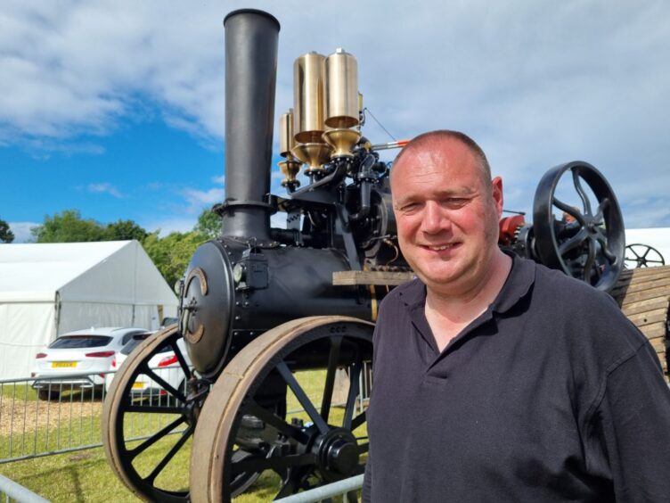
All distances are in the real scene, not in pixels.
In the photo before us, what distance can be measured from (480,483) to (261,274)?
203 cm

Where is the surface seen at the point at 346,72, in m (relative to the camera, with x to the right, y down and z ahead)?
(0.07, -1.16, 3.25)

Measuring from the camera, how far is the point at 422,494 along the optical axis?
40.3 inches

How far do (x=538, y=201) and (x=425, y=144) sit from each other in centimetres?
267

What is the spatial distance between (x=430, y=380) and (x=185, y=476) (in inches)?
157

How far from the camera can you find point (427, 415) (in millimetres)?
1046

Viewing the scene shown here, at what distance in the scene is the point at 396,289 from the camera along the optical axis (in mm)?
1442

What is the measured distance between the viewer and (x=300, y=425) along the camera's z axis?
9.06ft

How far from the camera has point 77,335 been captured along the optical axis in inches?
360

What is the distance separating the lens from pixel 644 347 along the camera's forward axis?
3.08ft

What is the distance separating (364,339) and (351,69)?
5.69 ft

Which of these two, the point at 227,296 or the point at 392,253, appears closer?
the point at 227,296

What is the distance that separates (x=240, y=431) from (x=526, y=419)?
230cm

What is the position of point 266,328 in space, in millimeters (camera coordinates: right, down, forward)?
(-392, 444, 2896)

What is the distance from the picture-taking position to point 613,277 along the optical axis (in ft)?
12.9

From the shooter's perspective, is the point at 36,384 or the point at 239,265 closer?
the point at 239,265

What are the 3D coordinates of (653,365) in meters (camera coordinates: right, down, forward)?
(0.59, 0.21, 0.93)

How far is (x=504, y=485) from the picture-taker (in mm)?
941

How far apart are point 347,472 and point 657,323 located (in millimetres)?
2866

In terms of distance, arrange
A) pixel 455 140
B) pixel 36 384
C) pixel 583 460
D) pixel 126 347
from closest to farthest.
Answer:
pixel 583 460
pixel 455 140
pixel 36 384
pixel 126 347

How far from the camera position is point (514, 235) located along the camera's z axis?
398cm

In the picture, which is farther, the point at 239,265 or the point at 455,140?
the point at 239,265

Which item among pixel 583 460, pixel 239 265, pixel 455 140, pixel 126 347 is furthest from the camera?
pixel 126 347
